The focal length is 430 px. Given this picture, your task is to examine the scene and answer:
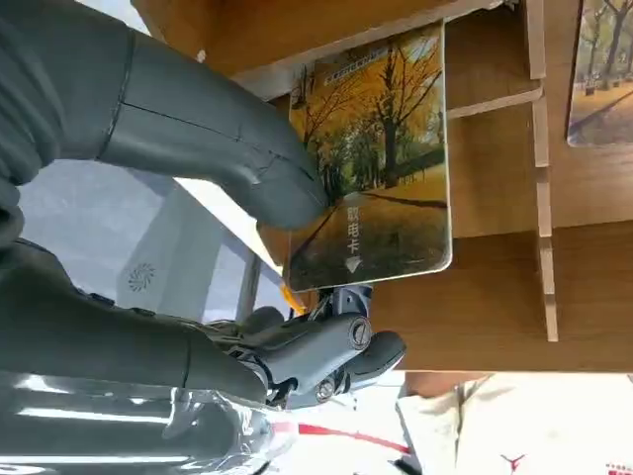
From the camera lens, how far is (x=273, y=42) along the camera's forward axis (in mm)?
122

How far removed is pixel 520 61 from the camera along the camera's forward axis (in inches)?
4.28

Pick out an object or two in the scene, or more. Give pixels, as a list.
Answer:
- autumn-tree printed card (381, 158)

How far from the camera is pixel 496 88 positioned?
11.0 cm

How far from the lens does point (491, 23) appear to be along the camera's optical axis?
0.383 ft

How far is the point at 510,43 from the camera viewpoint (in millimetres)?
112

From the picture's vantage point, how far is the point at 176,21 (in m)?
0.121

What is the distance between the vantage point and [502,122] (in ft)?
0.537

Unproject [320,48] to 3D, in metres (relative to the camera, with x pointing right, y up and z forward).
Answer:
(0.001, 0.050, 0.113)

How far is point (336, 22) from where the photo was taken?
4.45 inches
